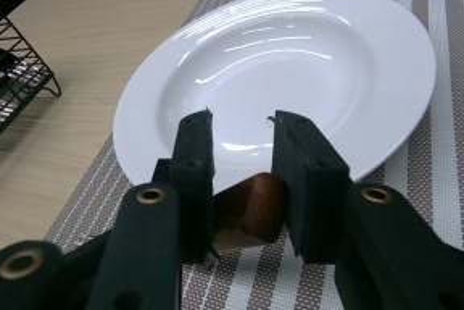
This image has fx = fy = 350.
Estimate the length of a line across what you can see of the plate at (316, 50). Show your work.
Physical size ≈ 21.1 cm
Edges: (120, 99), (436, 74)
Apparent size = sqrt((436 - 120)^2 + (99 - 74)^2) = 317 px
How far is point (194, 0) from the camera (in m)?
0.44
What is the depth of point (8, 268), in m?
0.06
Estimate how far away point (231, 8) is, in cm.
31.0
